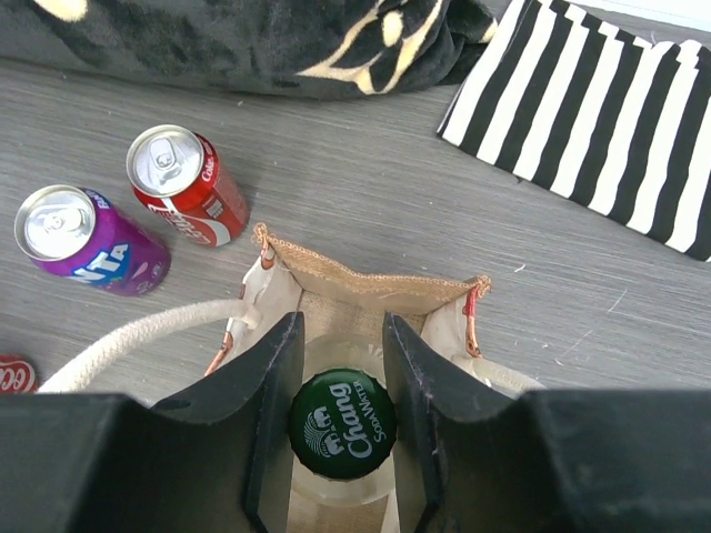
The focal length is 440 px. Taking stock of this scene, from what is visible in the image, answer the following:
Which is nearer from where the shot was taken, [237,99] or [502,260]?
[502,260]

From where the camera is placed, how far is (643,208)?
403 millimetres

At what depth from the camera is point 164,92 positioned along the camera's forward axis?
17.30 inches

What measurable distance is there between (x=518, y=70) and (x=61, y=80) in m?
0.464

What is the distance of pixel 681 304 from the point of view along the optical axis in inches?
15.49

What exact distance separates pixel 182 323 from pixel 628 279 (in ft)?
1.284

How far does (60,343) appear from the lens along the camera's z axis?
38.5cm

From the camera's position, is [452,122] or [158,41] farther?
[452,122]

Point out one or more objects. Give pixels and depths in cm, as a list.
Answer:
- green-capped Chang bottle (342,423): 10.6 cm
- tan canvas bag (367,291): 26.8 cm

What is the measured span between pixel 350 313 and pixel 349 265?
4.4 centimetres

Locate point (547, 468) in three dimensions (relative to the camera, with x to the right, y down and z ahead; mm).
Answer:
(15, 15, 33)

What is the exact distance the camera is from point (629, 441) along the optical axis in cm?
3.1

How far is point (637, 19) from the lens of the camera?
46.2 centimetres

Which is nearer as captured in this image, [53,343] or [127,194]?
[53,343]

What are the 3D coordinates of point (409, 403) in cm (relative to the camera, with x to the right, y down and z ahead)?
(1.2, 2.6, 8.7)

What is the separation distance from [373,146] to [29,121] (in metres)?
0.346

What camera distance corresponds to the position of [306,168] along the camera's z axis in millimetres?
422

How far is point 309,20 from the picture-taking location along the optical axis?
1.000 feet
